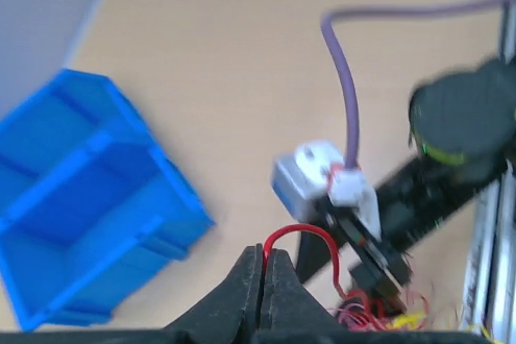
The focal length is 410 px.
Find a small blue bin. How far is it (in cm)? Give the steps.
Position in the image: (84, 209)
Endpoints: (1, 122), (135, 289)
Apparent size = √((135 − 1)² + (289 − 122)²) = 214 px
Physical size ≈ 30.6 cm
Distance = focal length × physical size ÷ apparent size = 410 × 30.6 ÷ 214 = 58.6 cm
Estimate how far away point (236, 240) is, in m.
0.547
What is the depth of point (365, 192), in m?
0.264
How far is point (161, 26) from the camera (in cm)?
71.1
